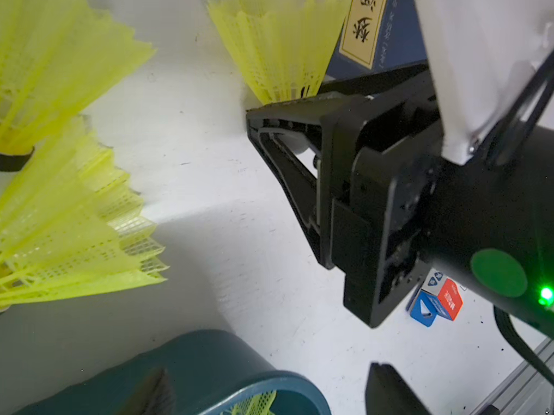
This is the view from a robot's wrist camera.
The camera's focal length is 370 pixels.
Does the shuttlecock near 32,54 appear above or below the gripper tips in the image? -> above
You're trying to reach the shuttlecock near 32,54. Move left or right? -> left
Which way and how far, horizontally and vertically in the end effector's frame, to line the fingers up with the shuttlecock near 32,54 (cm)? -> 6.9 to the left, 7.0 up
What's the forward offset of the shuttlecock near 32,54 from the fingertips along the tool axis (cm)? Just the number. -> 4.6
